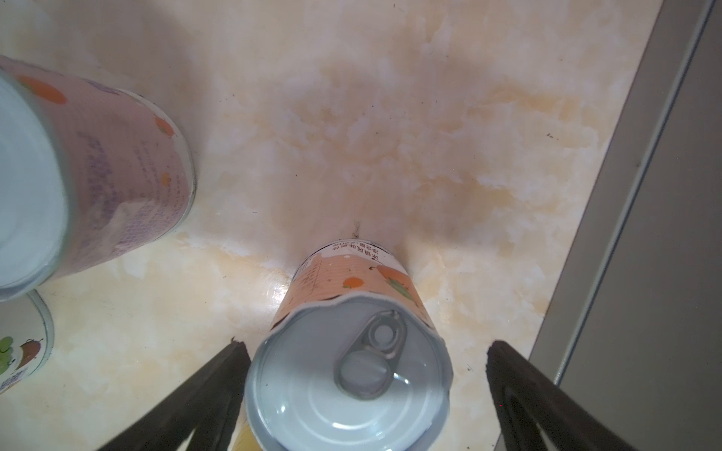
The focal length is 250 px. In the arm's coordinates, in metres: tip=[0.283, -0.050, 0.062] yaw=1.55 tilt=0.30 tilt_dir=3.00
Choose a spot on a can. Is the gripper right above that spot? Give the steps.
Can: pixel (349, 379)
Where the gripper would land: (362, 360)
Error right in the image ~ -0.005 m
Error up in the image ~ -0.004 m
Image right, in the arm's axes = (cos(yaw), sin(yaw)) = (cos(1.55), sin(1.55)) = (0.021, 1.000)
Image up, in the arm's axes = (-sin(yaw), cos(yaw)) = (-1.000, 0.021)
Move = error right * image right + error up * image up = -0.005 * (0.021, 1.000) + (-0.004) * (-1.000, 0.021) = (0.004, -0.005) m
Target = tip + move = (0.283, -0.050) + (0.004, -0.005) = (0.287, -0.055) m
Length of the move = sqrt(0.004**2 + (-0.005)**2) = 0.006 m
Lined up (within 0.02 m)? 0.006 < 0.02, so yes
